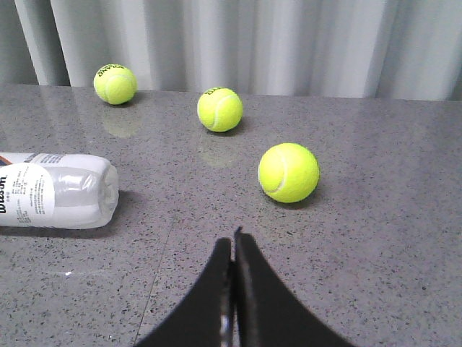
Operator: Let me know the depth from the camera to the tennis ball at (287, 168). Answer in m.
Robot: Around 0.37 metres.
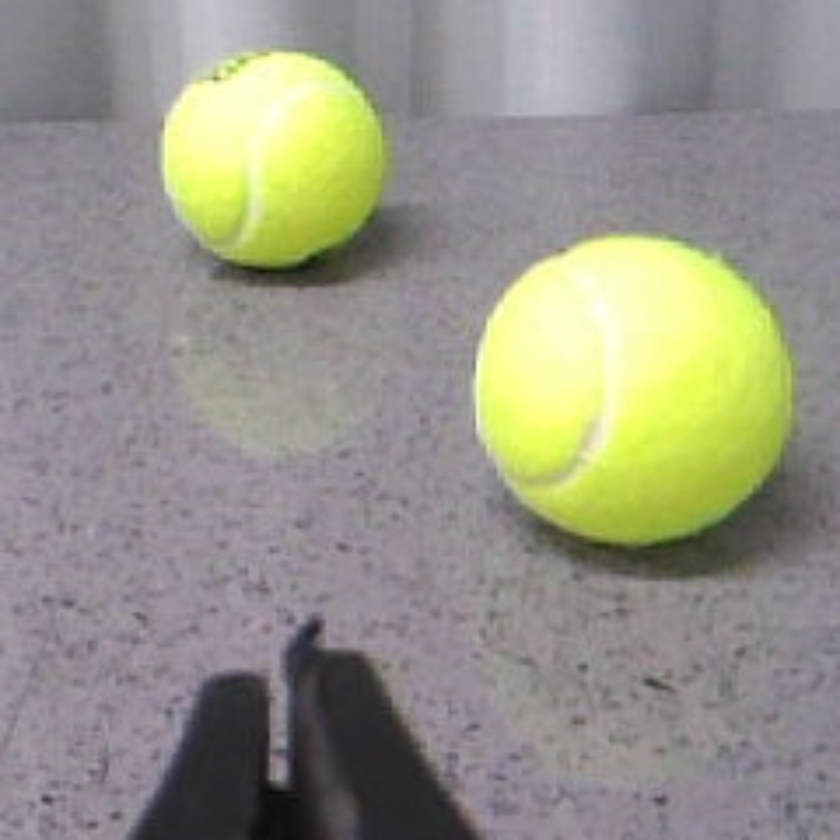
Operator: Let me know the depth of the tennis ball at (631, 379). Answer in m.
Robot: Around 0.34 metres.
